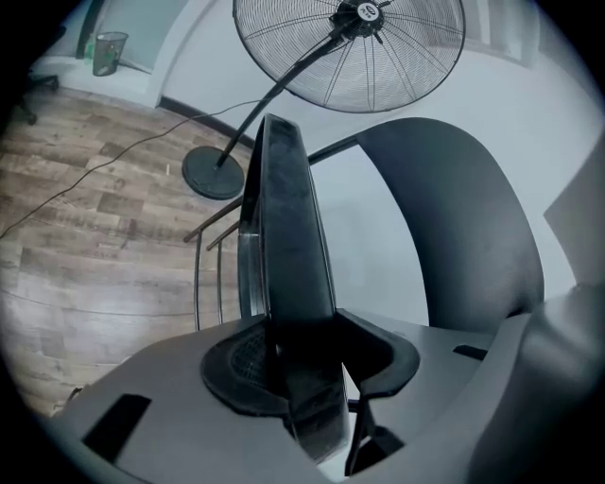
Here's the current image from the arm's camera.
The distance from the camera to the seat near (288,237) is 10.4 cm.
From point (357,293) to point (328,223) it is 30.4 cm.
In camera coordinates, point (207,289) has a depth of 57.8 cm.
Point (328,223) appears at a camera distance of 60.4 cm.
